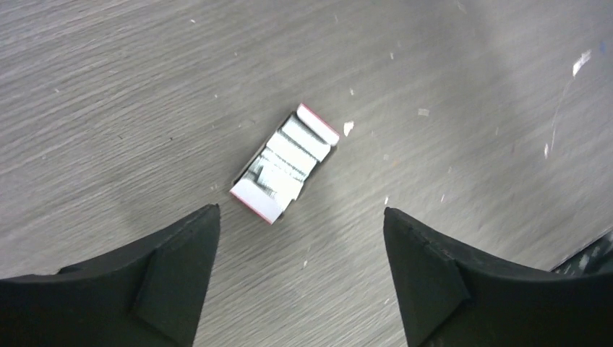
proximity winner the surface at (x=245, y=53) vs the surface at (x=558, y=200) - The surface at (x=245, y=53)
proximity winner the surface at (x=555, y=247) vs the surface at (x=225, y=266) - The surface at (x=225, y=266)
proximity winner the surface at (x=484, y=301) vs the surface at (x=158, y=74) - The surface at (x=484, y=301)
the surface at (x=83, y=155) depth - 198 mm
